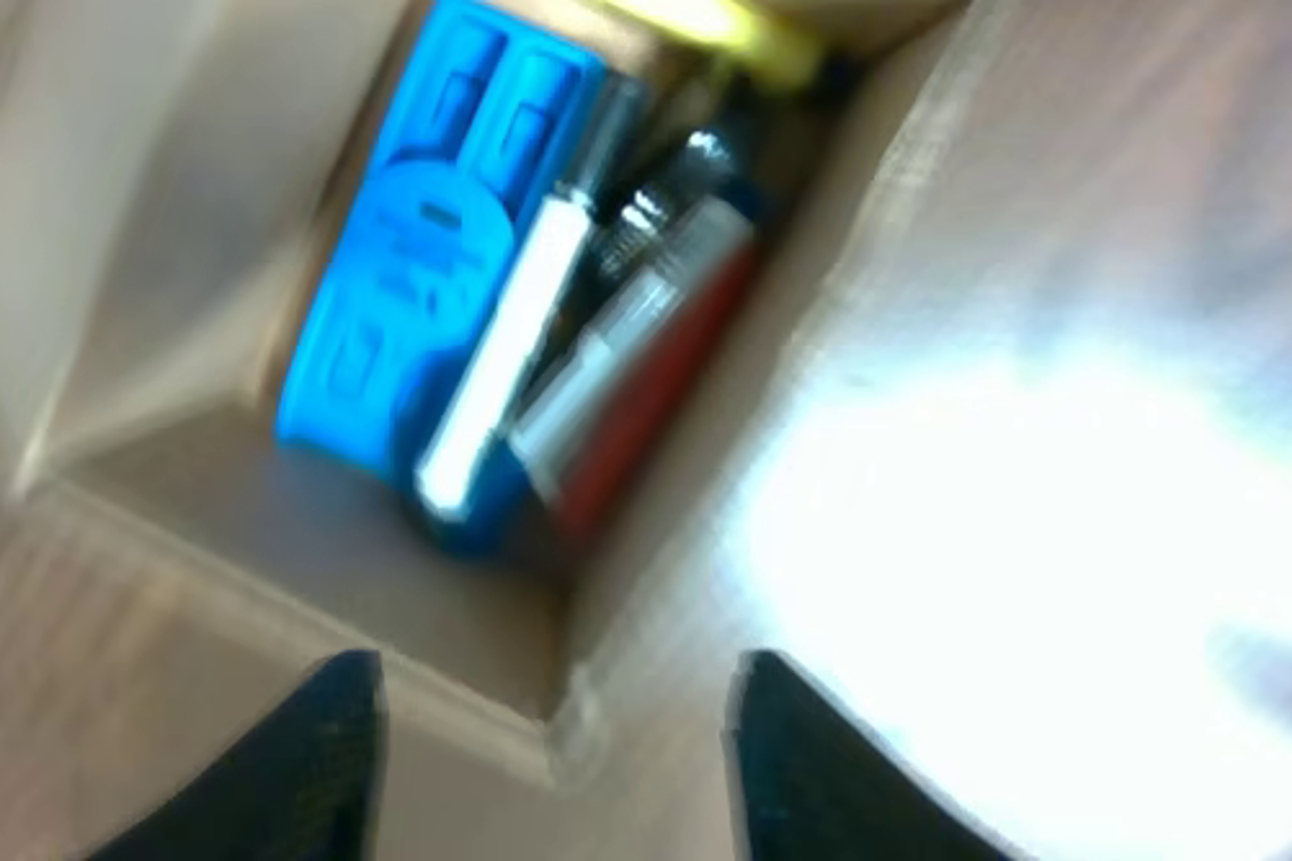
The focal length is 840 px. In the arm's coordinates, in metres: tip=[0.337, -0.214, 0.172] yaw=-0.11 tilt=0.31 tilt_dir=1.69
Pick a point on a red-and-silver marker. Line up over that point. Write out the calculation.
Red-and-silver marker: pixel (635, 382)
Where the gripper would land: (585, 432)
Offset right in the picture: about 0.014 m
Offset up in the picture: about 0.015 m
Picture right, in the arm's axes = (cos(yaw), sin(yaw)) = (cos(-0.11), sin(-0.11)) = (0.994, -0.110)
Picture up, in the arm's axes = (-sin(yaw), cos(yaw)) = (0.110, 0.994)
Move = offset right * picture right + offset up * picture up = 0.014 * (0.994, -0.110) + 0.015 * (0.110, 0.994) = (0.016, 0.013) m
Goal = tip + move = (0.337, -0.214) + (0.016, 0.013) = (0.353, -0.201) m
Length of the move = sqrt(0.016^2 + 0.013^2) = 0.021 m
Lined up to begin with (within 0.02 m)? 0.021 >= 0.02, so no
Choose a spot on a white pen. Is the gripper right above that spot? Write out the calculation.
White pen: pixel (506, 349)
Where the gripper would land: (585, 432)
Offset right in the picture: about -0.023 m
Offset up in the picture: about 0.025 m
Picture right, in the arm's axes = (cos(yaw), sin(yaw)) = (cos(-0.11), sin(-0.11)) = (0.994, -0.110)
Picture up, in the arm's axes = (-sin(yaw), cos(yaw)) = (0.110, 0.994)
Move = offset right * picture right + offset up * picture up = -0.023 * (0.994, -0.110) + 0.025 * (0.110, 0.994) = (-0.020, 0.027) m
Goal = tip + move = (0.337, -0.214) + (-0.020, 0.027) = (0.317, -0.187) m
Length of the move = sqrt((-0.020)^2 + 0.027^2) = 0.034 m
Lined up (within 0.02 m)? 0.034 >= 0.02, so no
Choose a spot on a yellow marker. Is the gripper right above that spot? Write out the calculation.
Yellow marker: pixel (687, 9)
Where the gripper would land: (585, 432)
Offset right in the picture: about 0.027 m
Offset up in the picture: about 0.120 m
Picture right, in the arm's axes = (cos(yaw), sin(yaw)) = (cos(-0.11), sin(-0.11)) = (0.994, -0.110)
Picture up, in the arm's axes = (-sin(yaw), cos(yaw)) = (0.110, 0.994)
Move = offset right * picture right + offset up * picture up = 0.027 * (0.994, -0.110) + 0.120 * (0.110, 0.994) = (0.040, 0.116) m
Goal = tip + move = (0.337, -0.214) + (0.040, 0.116) = (0.377, -0.098) m
Length of the move = sqrt(0.040^2 + 0.116^2) = 0.123 m
Lined up (within 0.02 m)? 0.123 >= 0.02, so no
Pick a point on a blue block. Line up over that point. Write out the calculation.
Blue block: pixel (395, 271)
Where the gripper would land: (585, 432)
Offset right in the picture: about -0.057 m
Offset up in the picture: about 0.047 m
Picture right, in the arm's axes = (cos(yaw), sin(yaw)) = (cos(-0.11), sin(-0.11)) = (0.994, -0.110)
Picture up, in the arm's axes = (-sin(yaw), cos(yaw)) = (0.110, 0.994)
Move = offset right * picture right + offset up * picture up = -0.057 * (0.994, -0.110) + 0.047 * (0.110, 0.994) = (-0.051, 0.053) m
Goal = tip + move = (0.337, -0.214) + (-0.051, 0.053) = (0.286, -0.161) m
Length of the move = sqrt((-0.051)^2 + 0.053^2) = 0.074 m
Lined up to begin with (within 0.02 m)? 0.074 >= 0.02, so no
